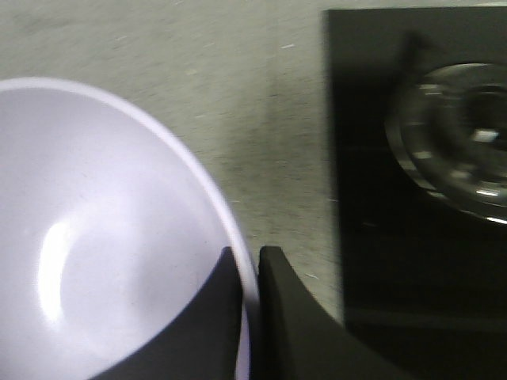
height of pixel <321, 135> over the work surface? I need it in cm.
0.0 centimeters
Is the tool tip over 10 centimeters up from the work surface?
yes
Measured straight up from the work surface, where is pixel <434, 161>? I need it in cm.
1.7 centimeters
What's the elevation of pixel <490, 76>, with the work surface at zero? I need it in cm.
3.6 centimeters
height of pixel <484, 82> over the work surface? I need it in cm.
3.5 centimeters
